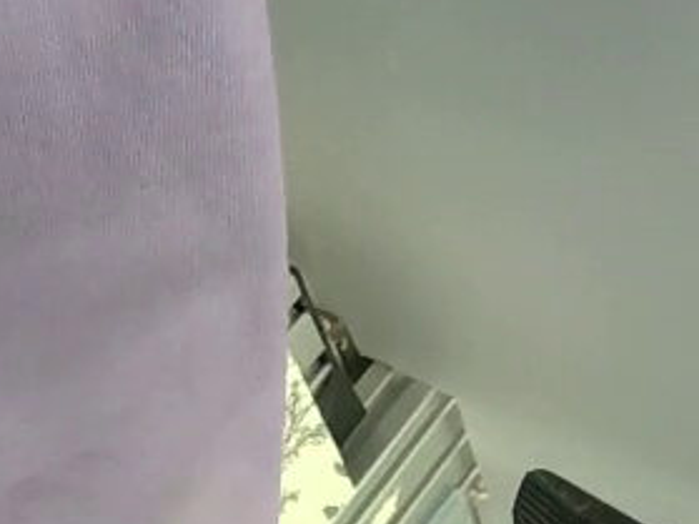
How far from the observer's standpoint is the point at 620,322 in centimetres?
26.9

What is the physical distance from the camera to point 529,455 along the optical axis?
1.253 feet

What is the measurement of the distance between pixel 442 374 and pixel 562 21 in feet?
0.612

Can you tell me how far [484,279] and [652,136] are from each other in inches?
3.55

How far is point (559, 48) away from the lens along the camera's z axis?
20.6cm

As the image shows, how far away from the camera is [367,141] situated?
26.9 cm

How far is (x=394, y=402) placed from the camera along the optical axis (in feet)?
1.241

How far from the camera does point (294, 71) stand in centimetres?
26.1

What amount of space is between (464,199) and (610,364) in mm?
69

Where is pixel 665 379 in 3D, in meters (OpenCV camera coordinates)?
(0.086, 0.033, 0.279)

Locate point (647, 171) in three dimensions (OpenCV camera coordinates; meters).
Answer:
(0.062, -0.018, 0.218)

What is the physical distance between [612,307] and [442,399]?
136mm

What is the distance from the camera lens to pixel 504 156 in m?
0.242

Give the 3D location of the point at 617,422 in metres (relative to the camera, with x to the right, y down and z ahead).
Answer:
(0.083, 0.051, 0.315)

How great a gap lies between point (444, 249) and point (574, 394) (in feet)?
0.226

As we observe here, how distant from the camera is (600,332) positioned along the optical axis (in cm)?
27.9

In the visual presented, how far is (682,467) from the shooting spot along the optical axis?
312 millimetres
